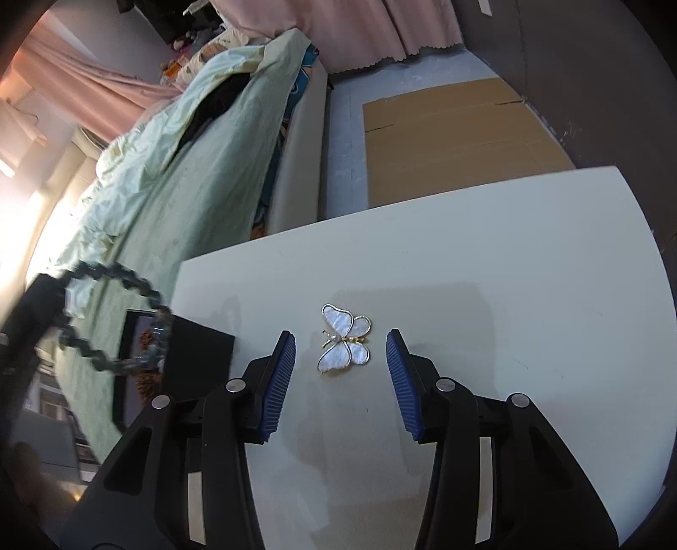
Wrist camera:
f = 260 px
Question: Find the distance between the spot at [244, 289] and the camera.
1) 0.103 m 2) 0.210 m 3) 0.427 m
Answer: 2

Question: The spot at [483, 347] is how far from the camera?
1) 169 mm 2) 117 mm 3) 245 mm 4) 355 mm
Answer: 2

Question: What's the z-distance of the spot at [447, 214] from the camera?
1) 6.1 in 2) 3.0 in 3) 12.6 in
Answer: 1

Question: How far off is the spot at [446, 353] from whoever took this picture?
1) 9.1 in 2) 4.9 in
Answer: 2

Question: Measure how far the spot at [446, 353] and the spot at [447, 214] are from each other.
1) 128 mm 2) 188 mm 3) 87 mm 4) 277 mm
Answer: 3

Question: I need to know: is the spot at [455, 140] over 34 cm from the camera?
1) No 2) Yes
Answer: 2

